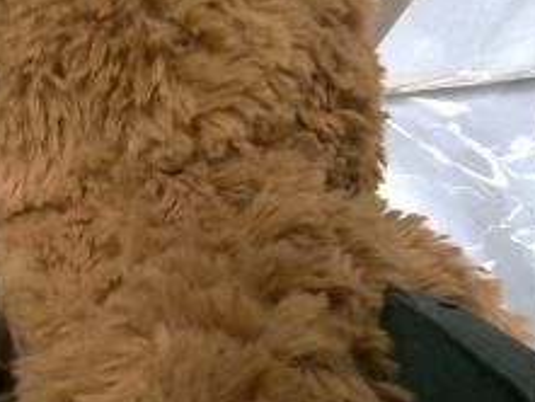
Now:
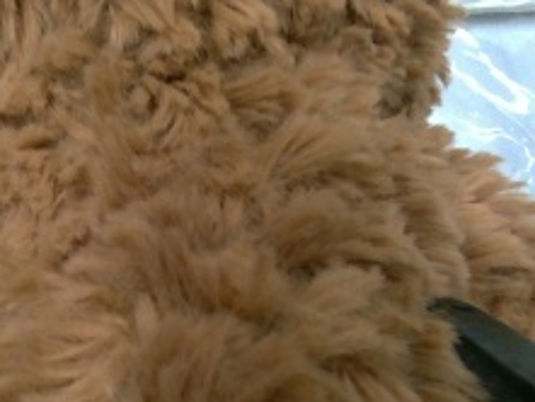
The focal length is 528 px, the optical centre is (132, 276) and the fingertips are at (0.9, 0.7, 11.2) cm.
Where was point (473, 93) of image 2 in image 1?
[441, 159]
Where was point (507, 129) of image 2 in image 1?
[472, 187]
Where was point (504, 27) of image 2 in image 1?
[469, 99]
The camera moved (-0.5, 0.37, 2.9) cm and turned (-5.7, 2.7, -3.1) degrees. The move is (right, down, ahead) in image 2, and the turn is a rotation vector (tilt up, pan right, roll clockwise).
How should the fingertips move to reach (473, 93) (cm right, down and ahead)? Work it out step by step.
Match in image 1: (441, 159)
Lens distortion: small
With the camera's turn undone = (441, 159) rotated by (5.7, -2.7, 3.1) degrees = (423, 123)
Shift in x = 423 - 473 = -50 px
Pixels from centre = 423 - 132 = 291 px
Depth = (focal length * move right - pixels from centre * move ahead) / shift = (528 * (-0.5) - 291 * 2.9) / (-50) = (-264 - 843.9) / (-50) = -1107.9 / (-50) = 22.2 cm
Right of the camera ≈ 14.5 cm
Down from the camera ≈ -7.8 cm
Offset = (right, down, depth) - fingertips = (14.5, -7.8, 22.2) - (0.9, 0.7, 11.2) = (13.6, -8.5, 11.0) cm
Between the fingers? no
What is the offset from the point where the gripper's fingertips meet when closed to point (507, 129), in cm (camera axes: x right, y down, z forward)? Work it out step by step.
Match in image 1: (472, 187)
Lens distortion: small
With the camera's turn undone = (472, 187) rotated by (5.7, -2.7, 3.1) degrees = (450, 153)
Shift in x = 450 - 507 = -57 px
Pixels from centre = 450 - 132 = 318 px
Depth = (focal length * move right - pixels from centre * move ahead) / shift = (528 * (-0.5) - 318 * 2.9) / (-57) = (-264 - 922.2) / (-57) = -1186.2 / (-57) = 20.8 cm
Right of the camera ≈ 14.9 cm
Down from the camera ≈ -5.9 cm
Offset = (right, down, depth) - fingertips = (14.9, -5.9, 20.8) - (0.9, 0.7, 11.2) = (14.0, -6.6, 9.6) cm
Between the fingers? no
